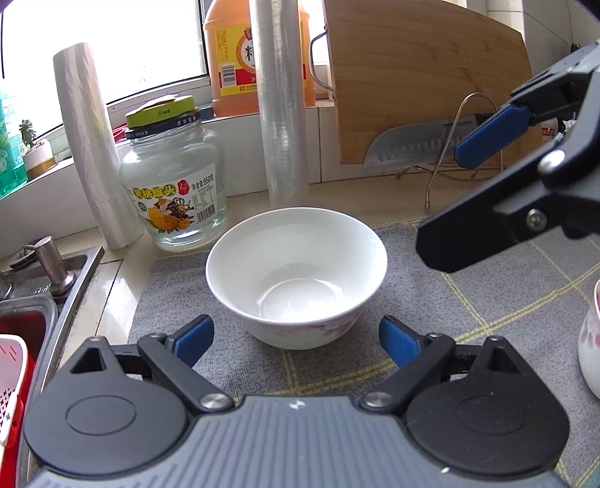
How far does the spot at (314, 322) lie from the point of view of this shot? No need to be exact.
5 inches
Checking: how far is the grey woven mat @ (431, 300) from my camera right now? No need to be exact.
8 inches
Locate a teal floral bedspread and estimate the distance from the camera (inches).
no teal floral bedspread in view
